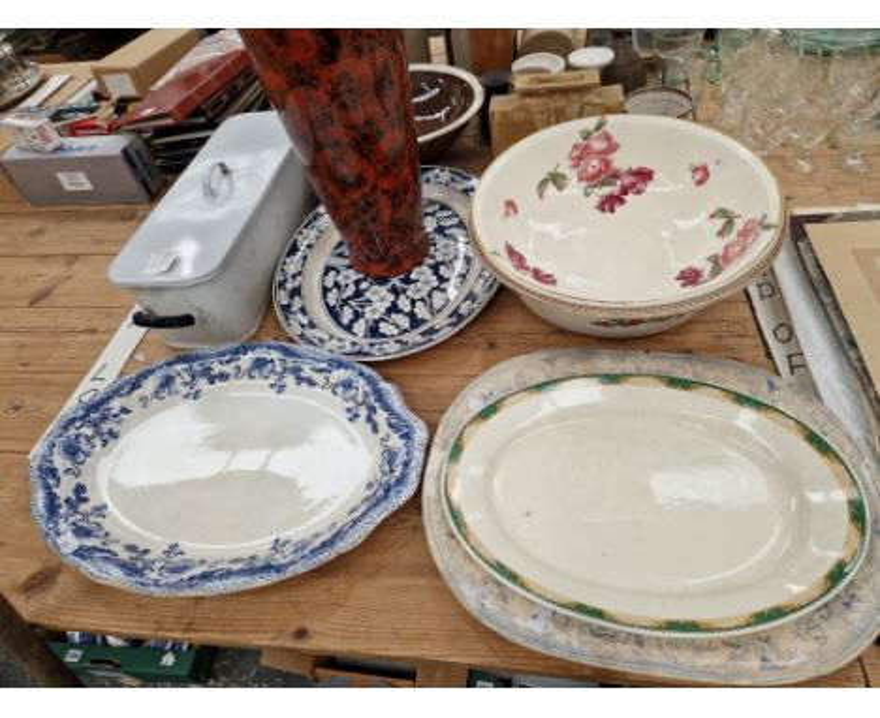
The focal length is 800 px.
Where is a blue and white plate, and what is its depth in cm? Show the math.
Position in the image: (226, 468)
Opposite edges: (34, 506), (425, 431)
Apparent size = √((425 − 34)² + (506 − 431)²) = 398 px
Physical size ≈ 43.8 cm
Depth = focal length × physical size / apparent size = 800 × 43.8 / 398 = 88.0 cm
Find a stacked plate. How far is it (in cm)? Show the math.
Position in the image: (386, 301)
Opposite edges: (281, 322), (472, 250)
Apparent size = √((472 − 281)² + (322 − 250)²) = 204 px
Physical size ≈ 26.0 cm
Depth = focal length × physical size / apparent size = 800 × 26.0 / 204 = 102.0 cm
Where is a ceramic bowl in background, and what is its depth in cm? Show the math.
Position in the image: (627, 220)
Opposite edges: (472, 228), (781, 217)
Apparent size = √((781 − 472)² + (228 − 217)²) = 309 px
Physical size ≈ 37.0 cm
Depth = focal length × physical size / apparent size = 800 × 37.0 / 309 = 95.8 cm
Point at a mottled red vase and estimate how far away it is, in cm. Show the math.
Position in the image: (352, 134)
Opposite edges: (309, 31), (407, 271)
Apparent size = √((407 − 309)² + (271 − 31)²) = 259 px
Physical size ≈ 28.1 cm
Depth = focal length × physical size / apparent size = 800 × 28.1 / 259 = 86.8 cm
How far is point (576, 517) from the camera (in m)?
0.779
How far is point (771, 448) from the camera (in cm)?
77.4
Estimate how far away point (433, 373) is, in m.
0.938
